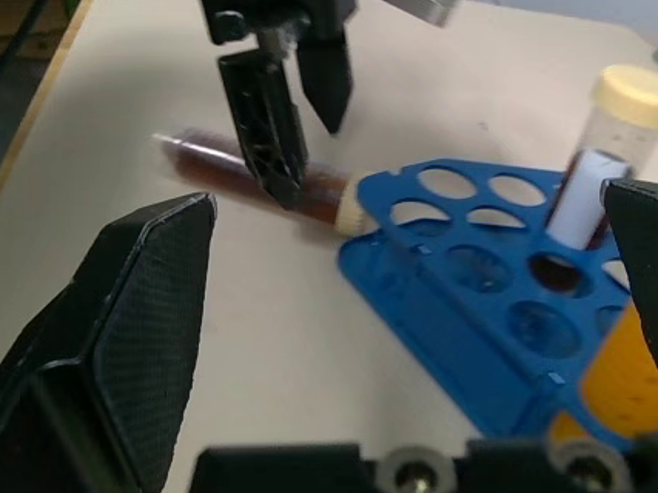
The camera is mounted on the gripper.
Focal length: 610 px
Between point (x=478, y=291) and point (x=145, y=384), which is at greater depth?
Probably point (x=478, y=291).
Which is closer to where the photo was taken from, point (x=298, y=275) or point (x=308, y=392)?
Point (x=308, y=392) is nearer.
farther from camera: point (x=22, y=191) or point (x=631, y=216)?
Point (x=22, y=191), I'd say.
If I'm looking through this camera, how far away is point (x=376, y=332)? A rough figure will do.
Looks like 10in.
